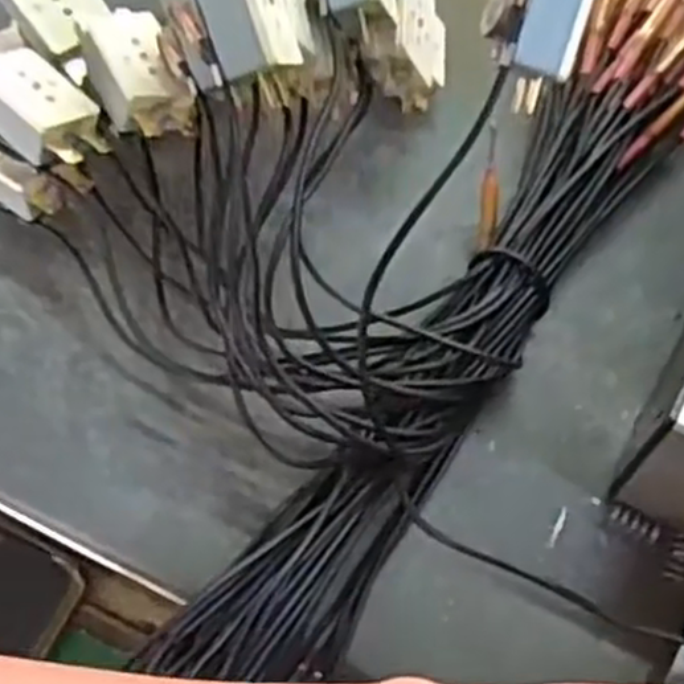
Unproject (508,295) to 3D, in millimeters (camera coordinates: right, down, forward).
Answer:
(61, -16, 367)

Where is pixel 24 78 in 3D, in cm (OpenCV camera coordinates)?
(-11.1, -9.1, 36.9)

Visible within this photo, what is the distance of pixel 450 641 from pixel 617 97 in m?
0.213

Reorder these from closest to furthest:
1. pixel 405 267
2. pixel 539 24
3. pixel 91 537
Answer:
pixel 539 24 < pixel 91 537 < pixel 405 267

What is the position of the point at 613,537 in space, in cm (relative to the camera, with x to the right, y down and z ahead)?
(9.7, 7.0, 35.2)

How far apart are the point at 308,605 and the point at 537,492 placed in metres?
0.094

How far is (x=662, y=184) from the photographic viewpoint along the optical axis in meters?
0.413

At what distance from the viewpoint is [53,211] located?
38.7 centimetres

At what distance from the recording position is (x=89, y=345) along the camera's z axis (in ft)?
1.278

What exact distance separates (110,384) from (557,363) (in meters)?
0.169

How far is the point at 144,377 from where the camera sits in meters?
0.381

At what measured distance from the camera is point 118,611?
0.375 meters

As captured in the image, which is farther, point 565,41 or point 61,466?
point 61,466

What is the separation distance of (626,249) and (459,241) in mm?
68

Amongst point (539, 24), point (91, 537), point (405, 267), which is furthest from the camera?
point (405, 267)

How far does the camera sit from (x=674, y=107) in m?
0.392

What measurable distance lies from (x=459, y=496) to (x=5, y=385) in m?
0.175

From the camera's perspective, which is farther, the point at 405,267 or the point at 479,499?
the point at 405,267

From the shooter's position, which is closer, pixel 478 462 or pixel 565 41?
pixel 565 41

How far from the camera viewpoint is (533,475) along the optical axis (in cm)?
36.4

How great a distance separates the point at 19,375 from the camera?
1.262 feet

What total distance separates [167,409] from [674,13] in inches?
9.67

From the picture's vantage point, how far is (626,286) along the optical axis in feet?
1.307
